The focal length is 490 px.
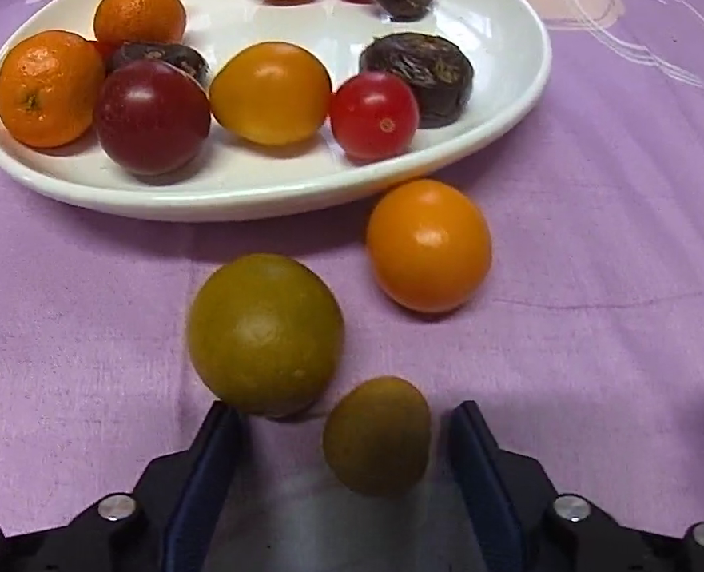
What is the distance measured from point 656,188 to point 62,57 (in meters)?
0.24

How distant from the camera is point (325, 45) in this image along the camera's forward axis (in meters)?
0.21

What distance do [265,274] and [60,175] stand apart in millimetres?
99

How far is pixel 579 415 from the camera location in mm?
125

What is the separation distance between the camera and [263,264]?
0.369ft

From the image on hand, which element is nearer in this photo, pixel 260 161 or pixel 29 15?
pixel 260 161

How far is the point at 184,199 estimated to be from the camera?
4.57 inches

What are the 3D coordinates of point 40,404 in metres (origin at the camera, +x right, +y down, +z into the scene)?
(-0.091, 0.034, 0.119)

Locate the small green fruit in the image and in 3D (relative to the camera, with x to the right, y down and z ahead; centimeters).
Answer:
(375,436), at (0.5, 3.2, 10.2)

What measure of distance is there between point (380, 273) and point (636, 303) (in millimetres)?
92

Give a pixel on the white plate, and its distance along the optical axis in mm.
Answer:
(510, 118), 138 mm

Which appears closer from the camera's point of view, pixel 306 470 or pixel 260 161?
pixel 306 470

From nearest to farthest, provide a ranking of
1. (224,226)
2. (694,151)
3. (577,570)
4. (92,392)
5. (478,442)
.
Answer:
1. (577,570)
2. (478,442)
3. (92,392)
4. (224,226)
5. (694,151)

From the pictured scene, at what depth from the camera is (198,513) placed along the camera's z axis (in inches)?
3.24

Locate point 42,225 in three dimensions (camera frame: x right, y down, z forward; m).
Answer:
(-0.114, -0.023, 0.155)

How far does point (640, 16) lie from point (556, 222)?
0.23 metres

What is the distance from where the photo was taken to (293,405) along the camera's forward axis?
10.9cm

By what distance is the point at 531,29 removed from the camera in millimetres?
184

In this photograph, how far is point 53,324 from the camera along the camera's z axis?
0.13 metres
